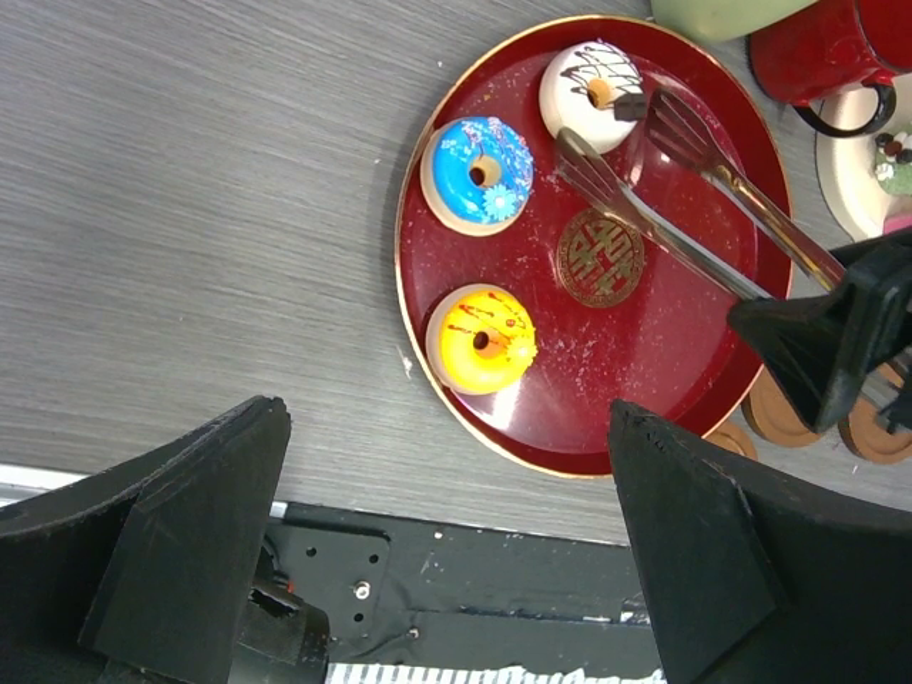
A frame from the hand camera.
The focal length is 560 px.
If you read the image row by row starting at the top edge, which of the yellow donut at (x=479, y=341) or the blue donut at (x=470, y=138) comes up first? the blue donut
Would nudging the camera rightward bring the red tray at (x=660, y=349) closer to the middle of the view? yes
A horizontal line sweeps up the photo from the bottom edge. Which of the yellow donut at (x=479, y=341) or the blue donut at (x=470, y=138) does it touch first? the yellow donut
